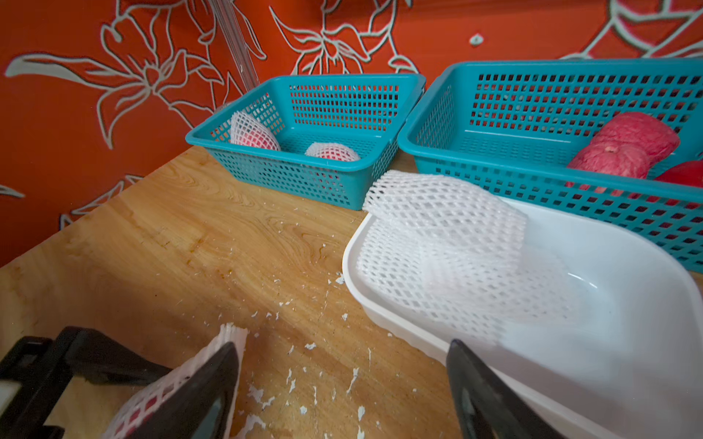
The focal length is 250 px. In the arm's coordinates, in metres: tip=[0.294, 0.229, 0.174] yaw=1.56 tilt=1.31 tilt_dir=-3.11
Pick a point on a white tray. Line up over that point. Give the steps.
White tray: at (609, 377)
Going straight down, the gripper lands at: (377, 435)
Gap right in the picture ≈ 0.187 m
Gap up in the picture ≈ 0.029 m
Picture right, in the arm's axes = (cos(yaw), sin(yaw)) = (cos(1.56), sin(1.56)) = (0.011, 1.000)
Picture up, in the arm's axes = (-sin(yaw), cos(yaw)) = (-1.000, 0.011)
Move = gap right × picture right + gap up × picture up = 0.187 × (0.011, 1.000) + 0.029 × (-1.000, 0.011) = (-0.027, 0.187) m
Goal = tip + move = (0.294, 0.229) + (-0.027, 0.187) = (0.267, 0.416) m
Distance to move = √((-0.027)² + 0.187²) = 0.189 m
Lined up to begin with (within 0.02 m)? 0.189 ≥ 0.02, so no
